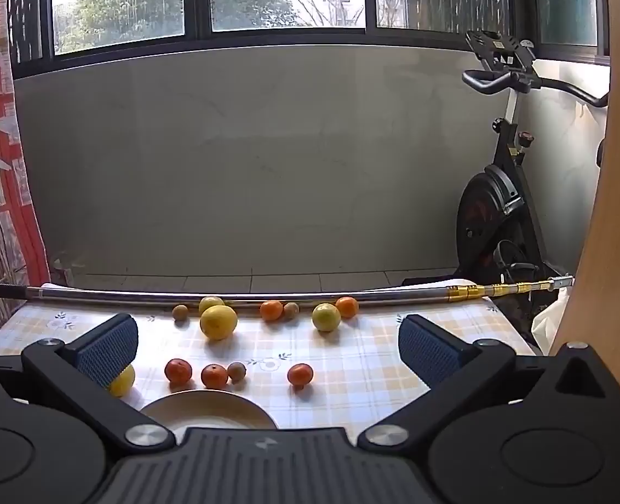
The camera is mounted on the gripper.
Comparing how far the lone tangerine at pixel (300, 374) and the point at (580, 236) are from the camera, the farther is the point at (580, 236).
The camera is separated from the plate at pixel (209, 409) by forty-nine centimetres.
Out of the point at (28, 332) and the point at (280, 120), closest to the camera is the point at (28, 332).
